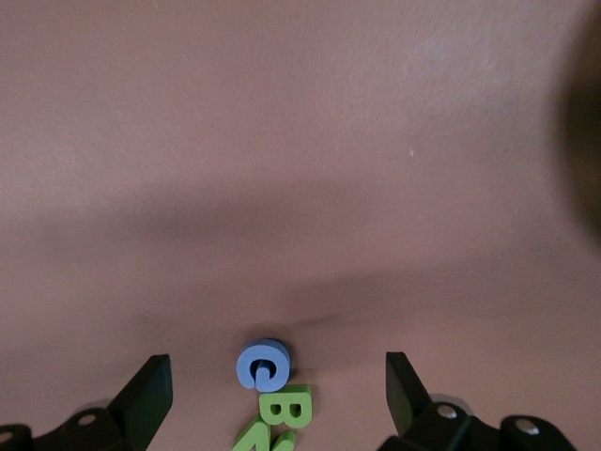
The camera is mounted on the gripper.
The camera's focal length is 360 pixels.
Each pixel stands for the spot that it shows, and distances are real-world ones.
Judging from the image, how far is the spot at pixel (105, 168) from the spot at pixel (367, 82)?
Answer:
14.7cm.
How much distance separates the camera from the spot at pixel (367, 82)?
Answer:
18.2cm.
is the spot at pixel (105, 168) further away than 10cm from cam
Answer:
Yep.
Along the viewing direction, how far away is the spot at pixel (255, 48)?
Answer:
18.1cm.
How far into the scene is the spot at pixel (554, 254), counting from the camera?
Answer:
19.6cm.
